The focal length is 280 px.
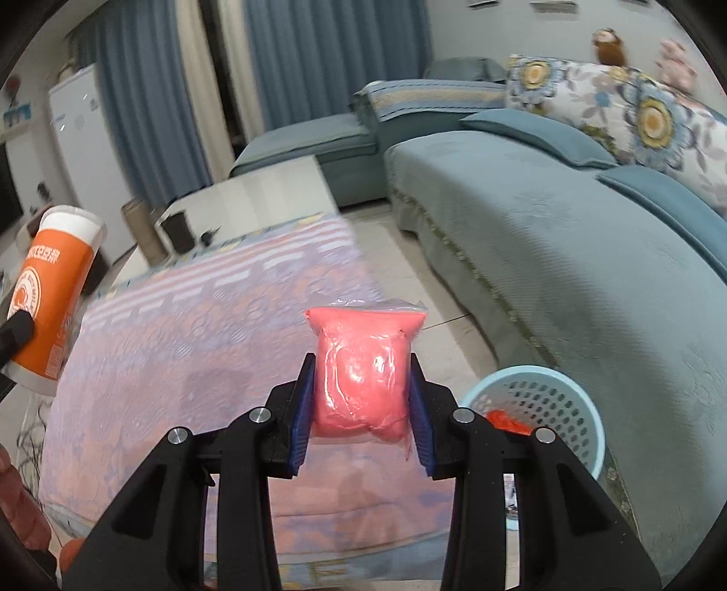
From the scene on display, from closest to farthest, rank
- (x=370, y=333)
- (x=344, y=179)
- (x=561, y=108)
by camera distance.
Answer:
(x=370, y=333), (x=561, y=108), (x=344, y=179)

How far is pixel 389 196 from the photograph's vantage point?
125.4cm

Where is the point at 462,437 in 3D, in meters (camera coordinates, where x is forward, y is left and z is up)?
(0.070, -0.029, -0.041)

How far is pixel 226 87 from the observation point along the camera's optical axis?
163.2 centimetres

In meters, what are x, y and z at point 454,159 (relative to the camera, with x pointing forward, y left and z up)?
(0.726, -0.269, 0.399)

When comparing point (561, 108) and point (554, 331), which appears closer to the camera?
point (554, 331)

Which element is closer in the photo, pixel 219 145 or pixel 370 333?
pixel 370 333

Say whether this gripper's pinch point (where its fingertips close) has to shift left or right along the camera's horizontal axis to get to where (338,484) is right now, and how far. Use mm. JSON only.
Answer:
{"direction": "left", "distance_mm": 22}

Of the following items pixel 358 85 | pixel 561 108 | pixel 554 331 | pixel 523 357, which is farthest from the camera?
pixel 358 85

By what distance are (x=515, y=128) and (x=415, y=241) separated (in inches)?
25.23

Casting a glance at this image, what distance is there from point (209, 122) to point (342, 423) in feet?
8.15

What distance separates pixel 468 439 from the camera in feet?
0.22

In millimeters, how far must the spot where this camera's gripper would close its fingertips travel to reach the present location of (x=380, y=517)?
154

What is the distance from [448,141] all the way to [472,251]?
475 millimetres

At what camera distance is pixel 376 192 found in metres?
1.40

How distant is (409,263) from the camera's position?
107.2 cm

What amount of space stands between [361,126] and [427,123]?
428 mm

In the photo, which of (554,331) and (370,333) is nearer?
(370,333)

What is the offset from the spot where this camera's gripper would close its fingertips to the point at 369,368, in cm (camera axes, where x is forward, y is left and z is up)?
(-2.5, -0.1, 0.9)

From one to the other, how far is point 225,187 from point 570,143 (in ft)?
4.18

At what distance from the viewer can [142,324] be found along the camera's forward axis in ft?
1.35

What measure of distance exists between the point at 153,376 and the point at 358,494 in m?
0.33

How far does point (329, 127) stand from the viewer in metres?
1.42

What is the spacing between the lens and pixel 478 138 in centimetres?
82.3

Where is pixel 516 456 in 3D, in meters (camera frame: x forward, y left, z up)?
(0.061, -0.044, -0.046)

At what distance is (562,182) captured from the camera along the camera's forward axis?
0.51 meters

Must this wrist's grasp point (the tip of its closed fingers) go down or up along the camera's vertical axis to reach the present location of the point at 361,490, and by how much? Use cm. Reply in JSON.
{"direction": "down", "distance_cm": 13.0}
